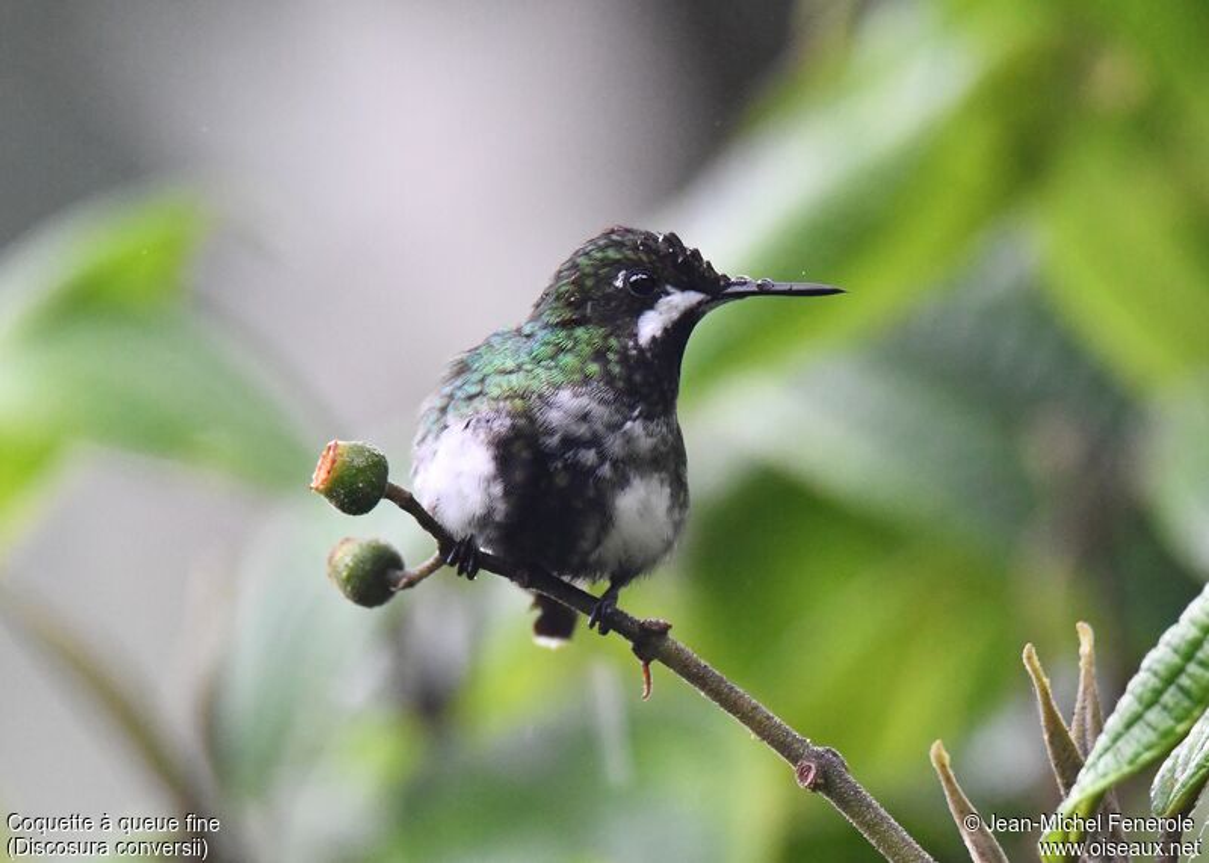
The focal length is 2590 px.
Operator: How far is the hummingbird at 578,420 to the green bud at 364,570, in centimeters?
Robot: 3.2 centimeters.
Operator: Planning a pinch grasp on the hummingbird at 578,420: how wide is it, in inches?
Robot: 1.1 inches.
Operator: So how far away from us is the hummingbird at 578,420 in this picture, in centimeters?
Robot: 27.5 centimeters.
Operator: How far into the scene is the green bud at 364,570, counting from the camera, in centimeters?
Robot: 25.5 centimeters.
